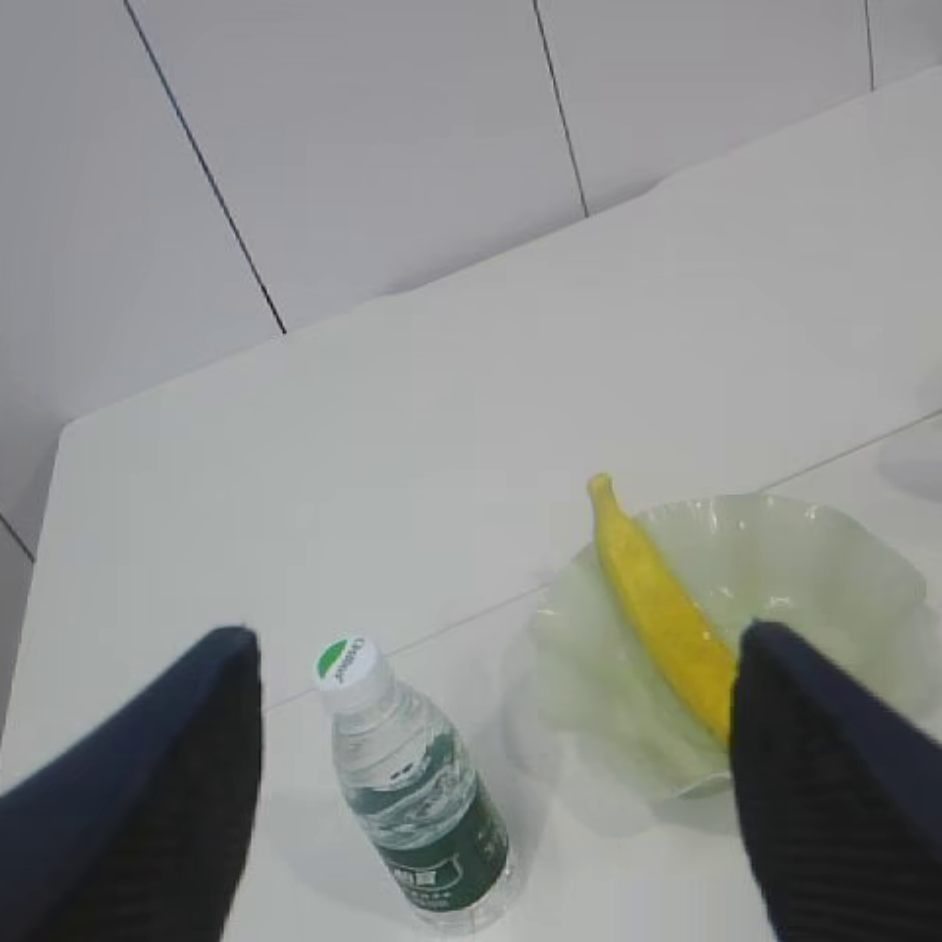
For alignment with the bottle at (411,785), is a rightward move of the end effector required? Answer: No
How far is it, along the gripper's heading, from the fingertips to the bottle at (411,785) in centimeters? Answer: 24.2 centimeters
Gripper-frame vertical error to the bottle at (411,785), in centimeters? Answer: Down by 22.2 centimeters
